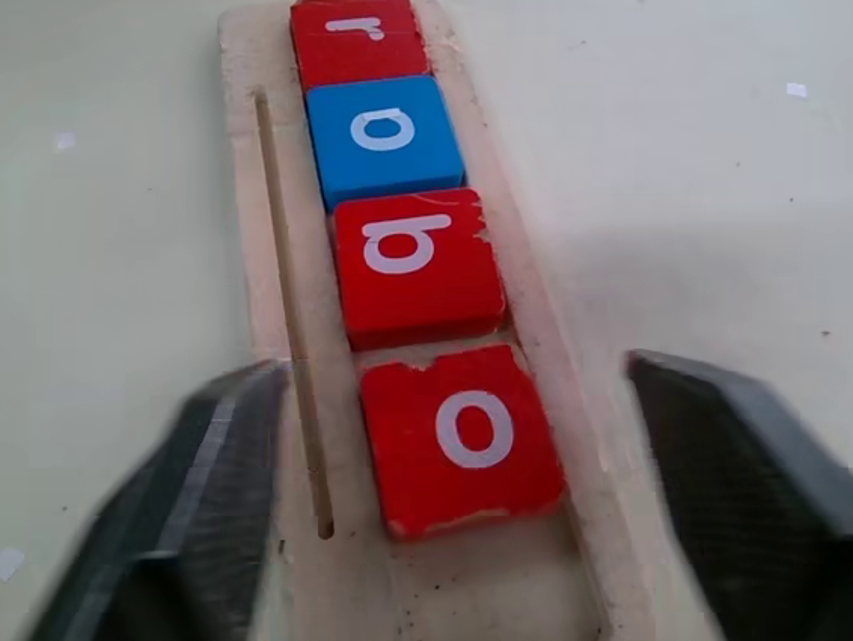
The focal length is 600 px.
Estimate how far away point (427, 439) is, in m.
0.102
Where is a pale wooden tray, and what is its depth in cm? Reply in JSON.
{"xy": [520, 614], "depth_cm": 9.8}
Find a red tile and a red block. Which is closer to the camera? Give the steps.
Red tile: at (351, 38), depth ≈ 14.8 cm
Red block: at (460, 436), depth ≈ 10.3 cm
Comparison: 10.3 < 14.8
Closer to the camera: red block
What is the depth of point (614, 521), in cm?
10.5
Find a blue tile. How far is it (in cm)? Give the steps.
Position in the image: (382, 134)
Opposite edges: (315, 150), (452, 124)
Size in pixels = √((452 - 315)² + (150 - 124)²) = 139 px
True size ≈ 3.2 cm
Distance from the camera = focal length × true size / size in pixels = 600 × 3.2 / 139 = 13.8 cm
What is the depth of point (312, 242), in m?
0.126
